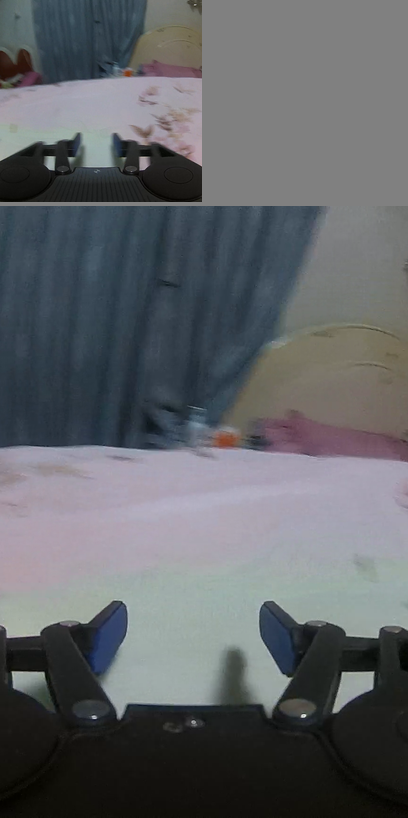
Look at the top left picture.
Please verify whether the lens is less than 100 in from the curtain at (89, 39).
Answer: yes
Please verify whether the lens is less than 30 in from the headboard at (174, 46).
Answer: no
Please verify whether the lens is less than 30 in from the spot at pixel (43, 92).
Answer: yes
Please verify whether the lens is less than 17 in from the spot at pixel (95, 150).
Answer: yes
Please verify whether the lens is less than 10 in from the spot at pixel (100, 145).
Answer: yes
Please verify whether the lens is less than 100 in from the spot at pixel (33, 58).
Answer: yes
